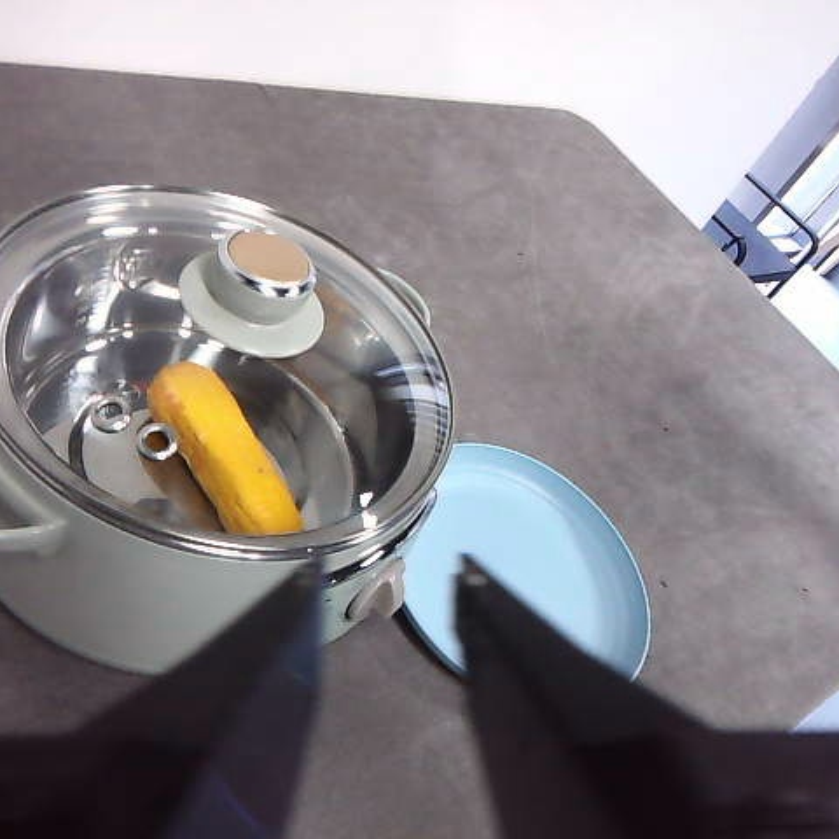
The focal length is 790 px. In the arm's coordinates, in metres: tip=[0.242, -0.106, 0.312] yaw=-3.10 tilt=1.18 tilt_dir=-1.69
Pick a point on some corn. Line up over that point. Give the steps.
Corn: at (224, 446)
Spot straight below the gripper: below the image
Gap right in the image ≈ -0.017 m
Gap up in the image ≈ 0.204 m
Image right, in the arm's axes = (cos(yaw), sin(yaw)) = (cos(-3.10), sin(-3.10)) = (-0.999, -0.042)
Image up, in the arm's axes = (-sin(yaw), cos(yaw)) = (0.042, -0.999)
Move = gap right * image right + gap up * image up = -0.017 * (-0.999, -0.042) + 0.204 * (0.042, -0.999) = (0.026, -0.203) m
New position = tip + move = (0.242, -0.106) + (0.026, -0.203) = (0.268, -0.309) m
Distance to move = sqrt(0.026^2 + (-0.203)^2) = 0.205 m
Lined up to begin with (within 0.02 m)? 0.205 >= 0.02, so no
